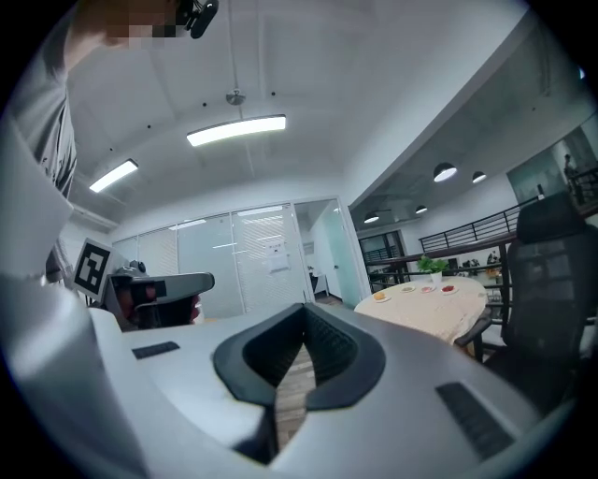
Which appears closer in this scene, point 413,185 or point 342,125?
point 342,125

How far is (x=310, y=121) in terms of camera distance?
7.286 feet

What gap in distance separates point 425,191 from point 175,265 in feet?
32.427

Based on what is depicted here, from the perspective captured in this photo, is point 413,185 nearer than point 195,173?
No

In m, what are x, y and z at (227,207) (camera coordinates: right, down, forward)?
(-1.371, -0.555, 2.389)

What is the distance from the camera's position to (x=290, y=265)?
91.74 inches

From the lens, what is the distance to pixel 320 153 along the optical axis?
2.990 meters

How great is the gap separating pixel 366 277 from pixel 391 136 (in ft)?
7.572

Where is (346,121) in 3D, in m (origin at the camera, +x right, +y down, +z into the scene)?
(0.823, -2.168, 2.127)

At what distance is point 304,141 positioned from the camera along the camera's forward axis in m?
2.693

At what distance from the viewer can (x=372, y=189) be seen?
2208 millimetres

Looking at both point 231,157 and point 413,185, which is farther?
point 413,185

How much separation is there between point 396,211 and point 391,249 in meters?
3.041

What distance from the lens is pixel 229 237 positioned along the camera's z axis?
7.463 feet

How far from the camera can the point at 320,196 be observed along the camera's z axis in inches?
106.80

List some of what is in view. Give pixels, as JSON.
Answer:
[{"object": "table", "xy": [432, 304]}]

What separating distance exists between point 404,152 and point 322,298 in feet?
14.175

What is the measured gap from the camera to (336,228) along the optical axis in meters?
3.001
